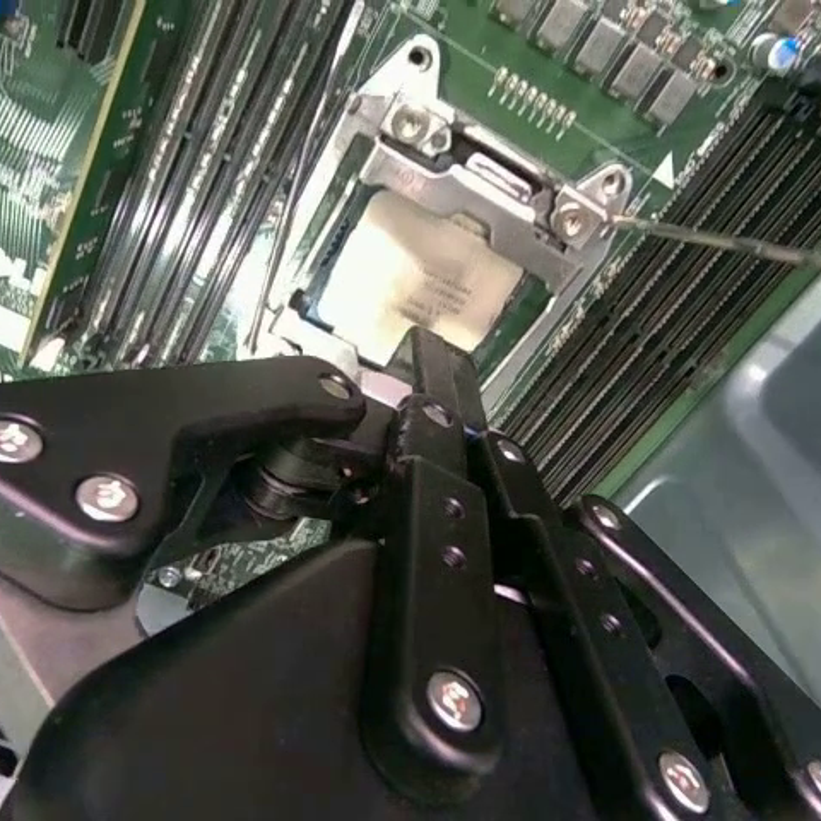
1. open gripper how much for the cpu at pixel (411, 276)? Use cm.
approx. 4.4 centimeters
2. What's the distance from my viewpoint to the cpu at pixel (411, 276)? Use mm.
approx. 175 millimeters
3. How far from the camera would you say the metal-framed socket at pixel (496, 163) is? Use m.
approx. 0.161 meters
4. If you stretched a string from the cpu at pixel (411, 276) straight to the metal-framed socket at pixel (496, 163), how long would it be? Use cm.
approx. 3.4 centimeters
